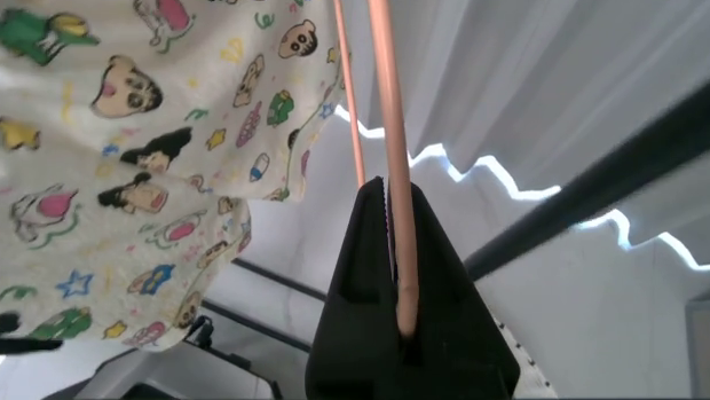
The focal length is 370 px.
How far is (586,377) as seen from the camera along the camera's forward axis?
3.419 ft

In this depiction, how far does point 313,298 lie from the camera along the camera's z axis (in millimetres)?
1066

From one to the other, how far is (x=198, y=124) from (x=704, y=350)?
1.437 metres

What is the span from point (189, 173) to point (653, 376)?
1331mm

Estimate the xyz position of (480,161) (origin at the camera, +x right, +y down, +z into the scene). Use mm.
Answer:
(363, -113, 1081)

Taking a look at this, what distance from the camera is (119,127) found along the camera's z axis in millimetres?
261

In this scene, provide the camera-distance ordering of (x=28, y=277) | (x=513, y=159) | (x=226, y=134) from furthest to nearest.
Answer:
(x=513, y=159), (x=226, y=134), (x=28, y=277)

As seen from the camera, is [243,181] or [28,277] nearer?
[28,277]

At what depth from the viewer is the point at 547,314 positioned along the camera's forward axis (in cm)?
109.6

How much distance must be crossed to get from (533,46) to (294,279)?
824mm

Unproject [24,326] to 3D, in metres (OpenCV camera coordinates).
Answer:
(-0.269, 0.103, 0.302)

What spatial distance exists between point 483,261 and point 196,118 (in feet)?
0.870

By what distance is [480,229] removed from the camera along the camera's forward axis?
1170 millimetres

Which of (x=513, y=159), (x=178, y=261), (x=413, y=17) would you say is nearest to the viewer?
(x=178, y=261)

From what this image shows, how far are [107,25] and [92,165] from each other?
0.102 meters

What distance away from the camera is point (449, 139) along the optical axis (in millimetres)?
1049

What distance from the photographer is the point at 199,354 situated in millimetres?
780

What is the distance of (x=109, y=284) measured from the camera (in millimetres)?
366

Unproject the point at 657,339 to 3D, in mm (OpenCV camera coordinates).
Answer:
(893, 412, 1088)

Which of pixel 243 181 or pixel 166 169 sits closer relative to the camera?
pixel 166 169

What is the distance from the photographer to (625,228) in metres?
1.116

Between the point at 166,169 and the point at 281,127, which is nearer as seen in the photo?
the point at 166,169

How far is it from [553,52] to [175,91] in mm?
694
